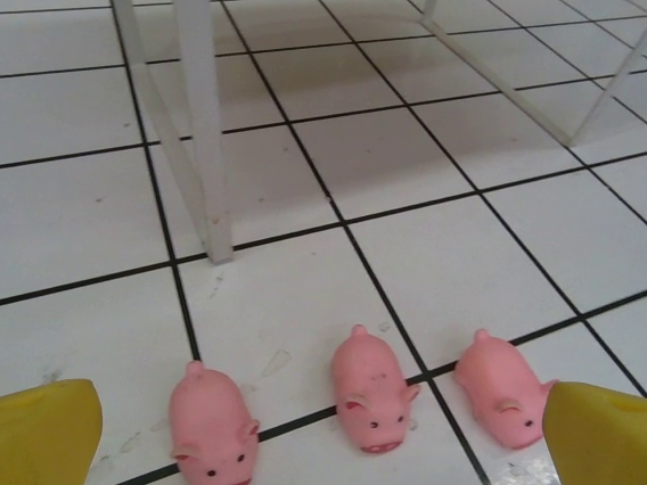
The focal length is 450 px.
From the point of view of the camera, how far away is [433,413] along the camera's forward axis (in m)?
0.20

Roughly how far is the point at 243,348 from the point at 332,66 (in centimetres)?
26.6

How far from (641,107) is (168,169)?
0.41 meters

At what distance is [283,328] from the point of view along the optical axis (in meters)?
0.22

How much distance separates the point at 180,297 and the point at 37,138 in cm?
15.9

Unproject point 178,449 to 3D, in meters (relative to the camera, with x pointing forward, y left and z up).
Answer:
(0.160, 0.052, -0.074)

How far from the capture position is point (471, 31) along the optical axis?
45.6 centimetres

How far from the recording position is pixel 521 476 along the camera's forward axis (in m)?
0.19

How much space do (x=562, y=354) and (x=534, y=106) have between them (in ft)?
0.77

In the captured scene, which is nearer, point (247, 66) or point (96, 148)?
point (96, 148)

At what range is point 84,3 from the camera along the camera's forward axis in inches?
15.74

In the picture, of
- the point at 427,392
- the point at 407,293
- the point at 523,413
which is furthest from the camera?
the point at 407,293

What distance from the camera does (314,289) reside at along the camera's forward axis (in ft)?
0.78

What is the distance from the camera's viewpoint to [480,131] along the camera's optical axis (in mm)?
348

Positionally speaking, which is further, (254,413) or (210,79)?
(254,413)

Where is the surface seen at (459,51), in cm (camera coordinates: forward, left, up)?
(42.3, -12.8, 18.0)

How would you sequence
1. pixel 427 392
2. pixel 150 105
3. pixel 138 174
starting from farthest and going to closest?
pixel 150 105, pixel 138 174, pixel 427 392

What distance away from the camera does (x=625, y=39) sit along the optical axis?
49.0cm

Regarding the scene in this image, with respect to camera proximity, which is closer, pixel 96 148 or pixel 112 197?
pixel 112 197

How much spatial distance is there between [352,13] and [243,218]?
296 millimetres

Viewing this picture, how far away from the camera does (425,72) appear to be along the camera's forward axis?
394mm

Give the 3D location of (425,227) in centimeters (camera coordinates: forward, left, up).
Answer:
(27.7, -6.2, 0.9)

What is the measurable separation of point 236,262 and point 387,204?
0.339 ft
